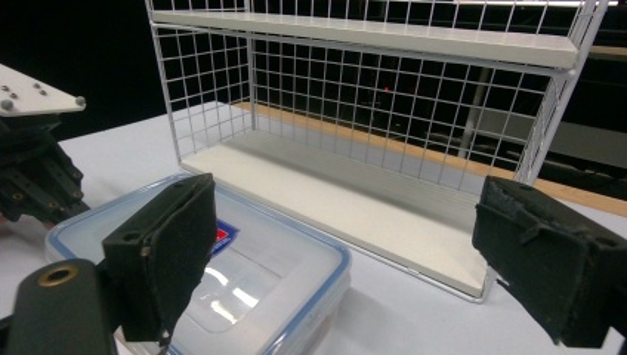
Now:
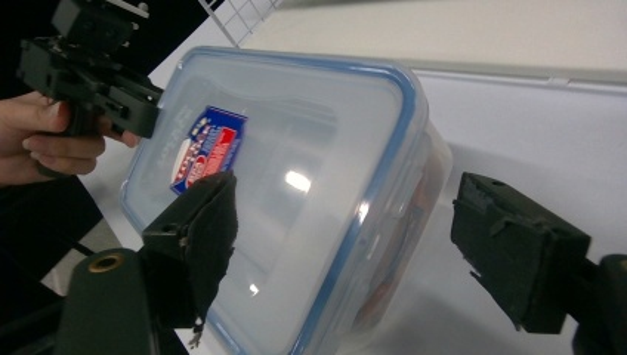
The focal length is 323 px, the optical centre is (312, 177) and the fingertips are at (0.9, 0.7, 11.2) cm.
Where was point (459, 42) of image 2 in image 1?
[360, 225]
